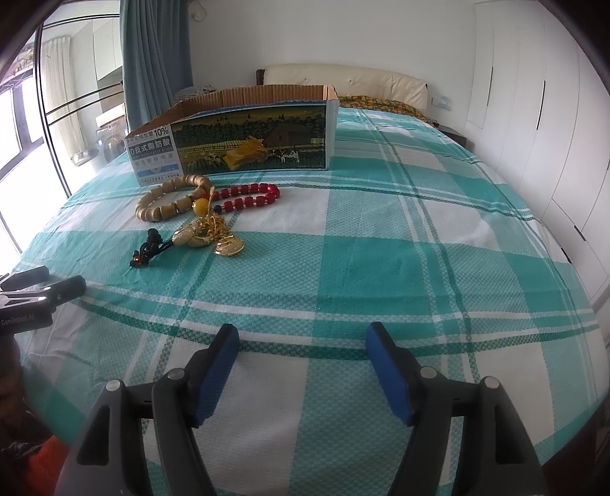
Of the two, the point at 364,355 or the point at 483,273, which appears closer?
the point at 364,355

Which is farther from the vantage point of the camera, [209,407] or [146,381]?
[146,381]

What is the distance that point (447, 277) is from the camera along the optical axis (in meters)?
0.145

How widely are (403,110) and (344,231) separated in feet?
7.493

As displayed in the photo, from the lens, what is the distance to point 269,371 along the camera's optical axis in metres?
0.108

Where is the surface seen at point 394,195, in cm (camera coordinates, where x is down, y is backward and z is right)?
(-7.2, -22.5, 9.8)

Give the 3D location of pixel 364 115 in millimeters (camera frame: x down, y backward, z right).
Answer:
(-416, -545, 180)

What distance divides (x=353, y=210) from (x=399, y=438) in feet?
0.589

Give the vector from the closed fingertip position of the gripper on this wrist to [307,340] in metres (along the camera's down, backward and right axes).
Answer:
(0.004, 0.010, 0.002)

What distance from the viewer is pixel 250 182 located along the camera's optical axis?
0.812 feet

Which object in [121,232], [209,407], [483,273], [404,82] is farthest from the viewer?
[404,82]

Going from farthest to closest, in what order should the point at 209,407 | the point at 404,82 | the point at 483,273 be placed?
the point at 404,82 > the point at 483,273 > the point at 209,407

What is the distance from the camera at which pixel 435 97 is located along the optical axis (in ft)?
5.794

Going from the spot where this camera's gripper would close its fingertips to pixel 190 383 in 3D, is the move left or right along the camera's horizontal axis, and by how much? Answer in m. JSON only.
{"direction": "left", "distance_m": 0.039}

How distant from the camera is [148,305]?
135 millimetres

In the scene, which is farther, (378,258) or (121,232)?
(121,232)

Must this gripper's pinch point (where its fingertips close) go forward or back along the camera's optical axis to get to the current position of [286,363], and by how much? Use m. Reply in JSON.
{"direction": "back", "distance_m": 0.019}

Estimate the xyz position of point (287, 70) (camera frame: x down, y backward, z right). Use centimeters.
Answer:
(-187.7, -169.8, -12.9)

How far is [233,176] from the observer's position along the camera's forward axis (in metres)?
0.264

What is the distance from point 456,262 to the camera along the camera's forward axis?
0.156 meters

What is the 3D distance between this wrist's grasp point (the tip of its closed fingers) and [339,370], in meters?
0.033

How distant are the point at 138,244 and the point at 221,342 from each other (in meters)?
0.153

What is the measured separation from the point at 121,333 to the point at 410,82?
2.677 meters

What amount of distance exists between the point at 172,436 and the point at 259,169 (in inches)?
10.80

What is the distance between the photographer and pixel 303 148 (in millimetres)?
244

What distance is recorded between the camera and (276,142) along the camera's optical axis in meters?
0.239

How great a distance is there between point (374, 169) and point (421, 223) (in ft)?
0.375
